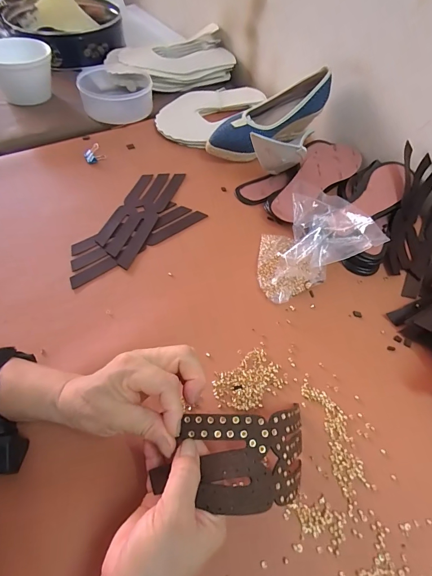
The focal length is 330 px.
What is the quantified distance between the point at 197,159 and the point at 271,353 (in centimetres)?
38.9

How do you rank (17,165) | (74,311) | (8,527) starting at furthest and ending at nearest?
(17,165) > (74,311) > (8,527)

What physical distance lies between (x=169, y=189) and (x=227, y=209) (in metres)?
0.102

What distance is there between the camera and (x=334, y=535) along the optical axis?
0.294m

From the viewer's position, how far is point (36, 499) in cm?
30.3

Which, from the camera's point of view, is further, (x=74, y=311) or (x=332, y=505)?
(x=74, y=311)

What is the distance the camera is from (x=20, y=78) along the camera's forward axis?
61.2 cm

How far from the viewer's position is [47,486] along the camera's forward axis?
30.8 cm

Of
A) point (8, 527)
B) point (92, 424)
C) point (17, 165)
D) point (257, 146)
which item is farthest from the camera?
point (17, 165)

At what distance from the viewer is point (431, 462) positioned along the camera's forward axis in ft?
1.096

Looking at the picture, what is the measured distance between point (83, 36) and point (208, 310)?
0.704m

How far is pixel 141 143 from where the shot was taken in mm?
619

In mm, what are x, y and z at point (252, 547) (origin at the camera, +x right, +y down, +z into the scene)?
(31, 222, 286)

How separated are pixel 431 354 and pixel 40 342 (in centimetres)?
46.1

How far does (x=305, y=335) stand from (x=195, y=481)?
227mm

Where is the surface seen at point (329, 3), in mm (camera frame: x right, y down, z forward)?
(201, -505, 593)

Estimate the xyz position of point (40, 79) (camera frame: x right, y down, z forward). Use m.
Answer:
(-0.324, -0.386, 0.619)

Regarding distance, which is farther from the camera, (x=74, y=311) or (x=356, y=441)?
(x=74, y=311)

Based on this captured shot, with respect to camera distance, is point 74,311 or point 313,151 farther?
point 313,151

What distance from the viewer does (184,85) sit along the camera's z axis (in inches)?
28.33

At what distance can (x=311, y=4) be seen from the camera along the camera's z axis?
23.93 inches

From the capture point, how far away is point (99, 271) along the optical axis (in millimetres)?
447

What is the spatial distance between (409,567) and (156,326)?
32.8 cm
